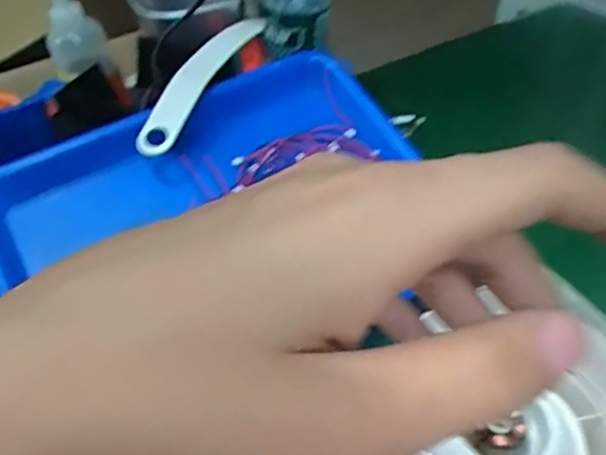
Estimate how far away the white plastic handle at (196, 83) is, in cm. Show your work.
Opposite edges: (249, 18), (141, 154)
Actual size ≈ 15.7 cm
Size in the image = √((249 − 141)² + (154 − 18)²) = 174 px
Focal length ≈ 570 px
Distance from the camera = focal length × actual size ÷ size in the image = 570 × 15.7 ÷ 174 = 51.4 cm
